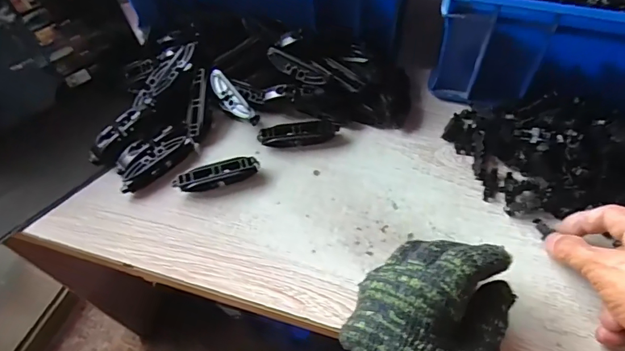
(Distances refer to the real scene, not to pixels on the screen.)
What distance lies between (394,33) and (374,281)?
27.3cm

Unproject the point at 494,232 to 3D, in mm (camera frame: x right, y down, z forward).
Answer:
(161, 50, 386)

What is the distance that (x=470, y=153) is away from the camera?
0.43 metres

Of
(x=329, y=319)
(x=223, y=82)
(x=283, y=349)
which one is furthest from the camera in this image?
(x=283, y=349)

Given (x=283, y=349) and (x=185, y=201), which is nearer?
(x=185, y=201)

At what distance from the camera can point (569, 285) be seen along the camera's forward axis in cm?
35.9

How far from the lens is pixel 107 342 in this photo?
3.563 ft

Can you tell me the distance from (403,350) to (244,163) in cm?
22.7

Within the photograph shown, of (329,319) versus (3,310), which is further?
(3,310)

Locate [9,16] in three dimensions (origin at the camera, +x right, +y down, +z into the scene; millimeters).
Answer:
(-301, -158, 434)

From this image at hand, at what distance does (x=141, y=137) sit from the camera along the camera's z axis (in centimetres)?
44.0

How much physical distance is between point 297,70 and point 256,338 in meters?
0.82

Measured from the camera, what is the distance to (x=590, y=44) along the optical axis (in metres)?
0.38

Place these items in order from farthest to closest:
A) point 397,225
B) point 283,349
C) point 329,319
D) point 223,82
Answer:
point 283,349
point 223,82
point 397,225
point 329,319

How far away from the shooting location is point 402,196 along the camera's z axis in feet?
1.35

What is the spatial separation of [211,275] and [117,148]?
0.17 m

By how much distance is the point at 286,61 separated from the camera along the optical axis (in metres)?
0.46

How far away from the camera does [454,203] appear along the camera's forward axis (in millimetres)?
405

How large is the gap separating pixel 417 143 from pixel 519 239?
13.2 centimetres

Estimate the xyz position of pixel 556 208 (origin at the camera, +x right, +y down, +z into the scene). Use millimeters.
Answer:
(219, 29, 391)

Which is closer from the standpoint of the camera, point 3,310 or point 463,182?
point 463,182

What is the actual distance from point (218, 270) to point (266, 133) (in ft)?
0.47

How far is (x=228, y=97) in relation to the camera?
450 millimetres
